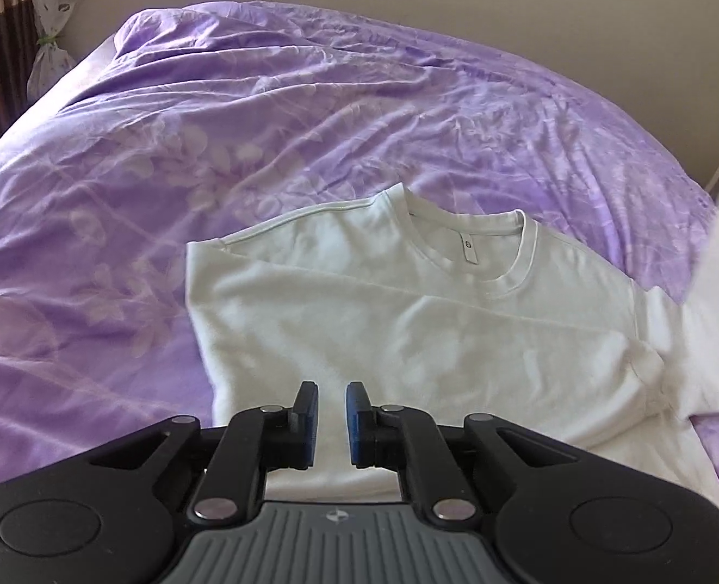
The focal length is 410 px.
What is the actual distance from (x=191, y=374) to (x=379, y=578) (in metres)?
0.238

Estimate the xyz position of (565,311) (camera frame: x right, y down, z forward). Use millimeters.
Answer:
(222, 20, 396)

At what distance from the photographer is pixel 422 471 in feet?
0.237

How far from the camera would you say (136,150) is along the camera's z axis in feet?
1.080

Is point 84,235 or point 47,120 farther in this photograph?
point 47,120

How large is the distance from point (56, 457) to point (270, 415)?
0.607 feet

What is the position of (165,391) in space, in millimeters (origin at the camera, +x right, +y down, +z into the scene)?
(-126, 65, 239)

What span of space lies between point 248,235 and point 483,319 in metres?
0.220

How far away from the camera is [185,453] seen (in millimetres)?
77

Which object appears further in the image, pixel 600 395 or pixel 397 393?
pixel 600 395

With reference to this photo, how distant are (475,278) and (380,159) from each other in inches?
7.00

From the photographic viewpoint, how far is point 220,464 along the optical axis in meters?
0.072

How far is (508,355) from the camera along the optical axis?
0.339 metres

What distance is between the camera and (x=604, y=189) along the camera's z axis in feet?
1.896

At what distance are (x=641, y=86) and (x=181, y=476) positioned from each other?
8.310 ft

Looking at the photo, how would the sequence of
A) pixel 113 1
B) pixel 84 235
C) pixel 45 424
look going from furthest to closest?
pixel 113 1 > pixel 84 235 > pixel 45 424

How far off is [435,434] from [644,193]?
779 mm

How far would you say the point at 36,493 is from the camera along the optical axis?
0.158 feet

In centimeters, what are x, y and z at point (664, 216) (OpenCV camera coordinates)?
(57.2, -14.1, 59.0)

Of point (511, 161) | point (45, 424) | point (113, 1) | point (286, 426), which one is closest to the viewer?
point (286, 426)

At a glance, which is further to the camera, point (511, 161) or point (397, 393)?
point (511, 161)

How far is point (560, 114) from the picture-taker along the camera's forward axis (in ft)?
2.542

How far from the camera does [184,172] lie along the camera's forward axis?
348 mm
